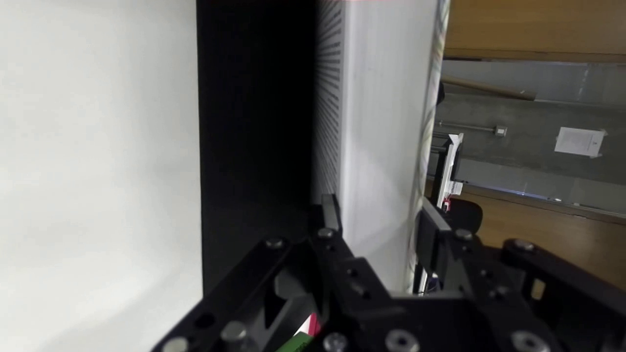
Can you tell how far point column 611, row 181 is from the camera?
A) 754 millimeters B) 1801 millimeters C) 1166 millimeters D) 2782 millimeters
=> D
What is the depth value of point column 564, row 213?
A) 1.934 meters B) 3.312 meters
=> B
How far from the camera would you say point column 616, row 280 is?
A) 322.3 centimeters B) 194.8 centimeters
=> A
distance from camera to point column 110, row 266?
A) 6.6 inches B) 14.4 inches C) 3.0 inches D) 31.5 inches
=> A
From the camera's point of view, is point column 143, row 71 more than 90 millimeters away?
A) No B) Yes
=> B
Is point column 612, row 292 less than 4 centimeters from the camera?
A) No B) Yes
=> A
